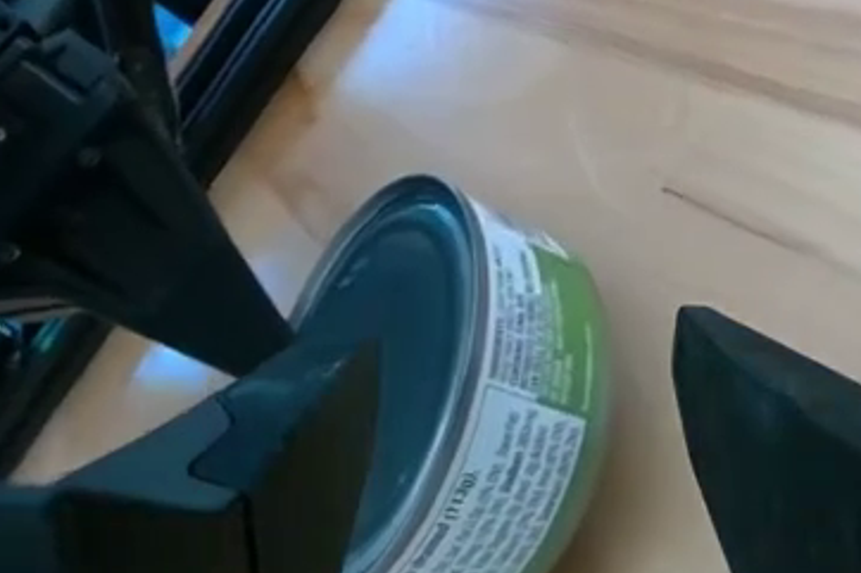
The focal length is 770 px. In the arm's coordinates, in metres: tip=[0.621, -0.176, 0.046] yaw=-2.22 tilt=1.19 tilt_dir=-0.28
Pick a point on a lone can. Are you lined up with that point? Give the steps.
Lone can: pixel (443, 398)
Spot straight below the gripper: (699, 437)
Error right in the image ≈ -0.020 m
Error up in the image ≈ -0.002 m
Image right, in the arm's axes = (cos(yaw), sin(yaw)) = (cos(-2.22), sin(-2.22)) = (-0.605, -0.797)
Image up, in the arm's axes = (-sin(yaw), cos(yaw)) = (0.797, -0.605)
Move = error right * image right + error up * image up = -0.020 * (-0.605, -0.797) + (-0.002) * (0.797, -0.605) = (0.011, 0.017) m
Target = tip + move = (0.621, -0.176) + (0.011, 0.017) = (0.632, -0.159) m
Distance to move = sqrt(0.011^2 + 0.017^2) = 0.02025 m
Lined up (within 0.02 m)? 0.02025 >= 0.02, so no
